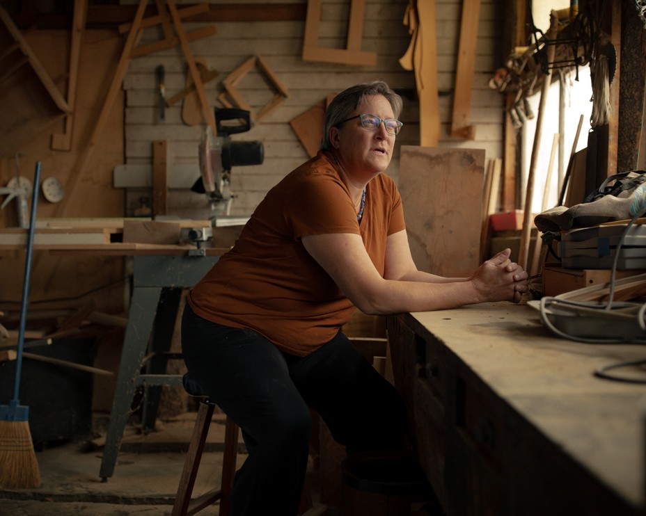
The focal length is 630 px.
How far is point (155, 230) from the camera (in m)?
3.29
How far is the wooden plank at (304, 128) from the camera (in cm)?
421.5
